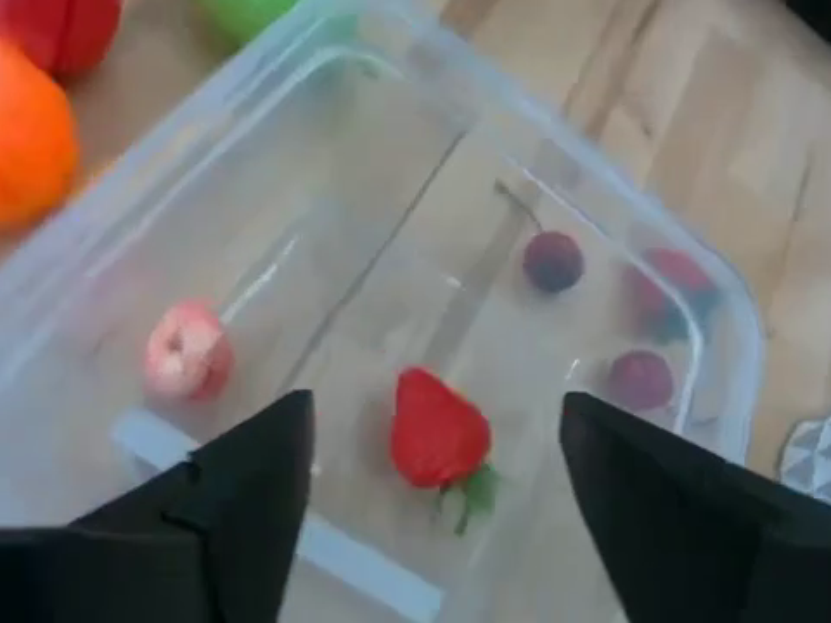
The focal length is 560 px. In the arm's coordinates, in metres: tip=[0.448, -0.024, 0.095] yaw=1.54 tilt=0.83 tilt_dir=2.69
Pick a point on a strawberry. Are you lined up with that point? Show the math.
Strawberry: at (438, 430)
Spot straight below the gripper: (315, 467)
Error right in the image ~ 0.029 m
Error up in the image ~ 0.009 m
Image right, in the arm's axes = (cos(yaw), sin(yaw)) = (cos(1.54), sin(1.54)) = (0.031, 1.000)
Image up, in the arm's axes = (-sin(yaw), cos(yaw)) = (-1.000, 0.031)
Move = error right * image right + error up * image up = 0.029 * (0.031, 1.000) + 0.009 * (-1.000, 0.031) = (-0.008, 0.029) m
Target = tip + move = (0.448, -0.024) + (-0.008, 0.029) = (0.440, 0.005) m
Length of the move = sqrt((-0.008)**2 + 0.029**2) = 0.030 m
Lined up (within 0.02 m)? 0.030 >= 0.02, so no
